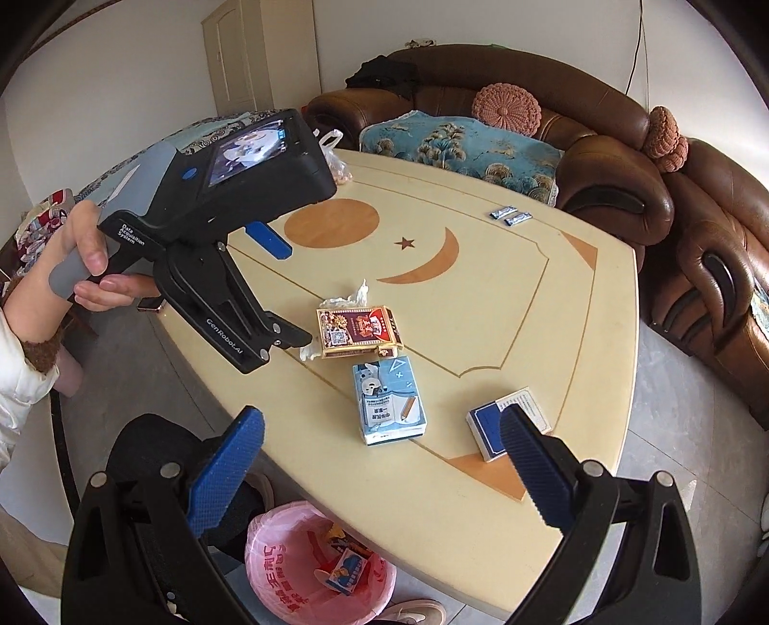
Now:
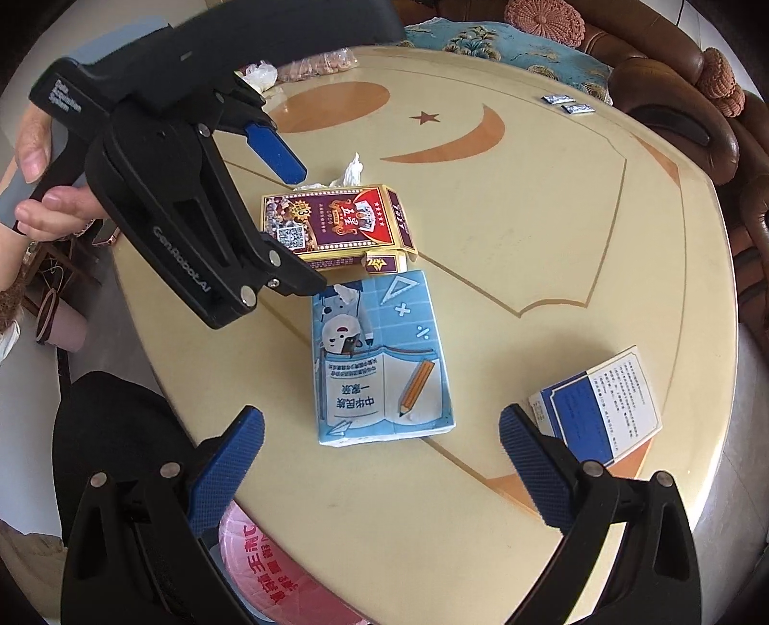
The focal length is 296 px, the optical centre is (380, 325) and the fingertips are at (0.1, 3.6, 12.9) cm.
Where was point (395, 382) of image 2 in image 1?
[398, 406]
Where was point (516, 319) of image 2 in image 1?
[457, 378]
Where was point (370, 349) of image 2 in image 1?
[385, 392]
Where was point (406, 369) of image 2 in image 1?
[403, 401]
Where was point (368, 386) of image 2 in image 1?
[386, 408]
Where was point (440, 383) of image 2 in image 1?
[419, 407]
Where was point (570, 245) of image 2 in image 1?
[493, 333]
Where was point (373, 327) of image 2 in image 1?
[386, 383]
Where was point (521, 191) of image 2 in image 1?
[465, 300]
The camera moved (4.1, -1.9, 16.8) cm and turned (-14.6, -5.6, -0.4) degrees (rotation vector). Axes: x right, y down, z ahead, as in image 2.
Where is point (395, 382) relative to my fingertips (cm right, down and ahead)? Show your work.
Match in image 1: (398, 406)
Lens distortion: too large to triangulate
Depth ~ 13.3 cm
Right of the camera = (x - centre x) * depth / focal length = (395 - 380) * 13.3 / 296 = 0.7 cm
Down from the camera = (y - centre y) * depth / focal length = (382 - 325) * 13.3 / 296 = 2.6 cm
Offset = (right, down, depth) - fingertips = (0.7, 2.6, 13.3) - (0.1, 3.6, 12.9) = (0.6, -1.0, 0.4) cm
If I closed now, would that point be between the fingertips? maybe
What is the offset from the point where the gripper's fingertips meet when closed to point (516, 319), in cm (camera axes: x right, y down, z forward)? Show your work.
Match in image 1: (457, 378)
Lens distortion: too large to triangulate
Depth ~ 18.3 cm
Right of the camera ~ 9.1 cm
Down from the camera ~ -0.4 cm
Offset = (right, down, depth) - fingertips = (9.1, -0.4, 18.3) - (0.1, 3.6, 12.9) = (9.0, -4.0, 5.4) cm
If I closed now, would that point be between the fingertips? no
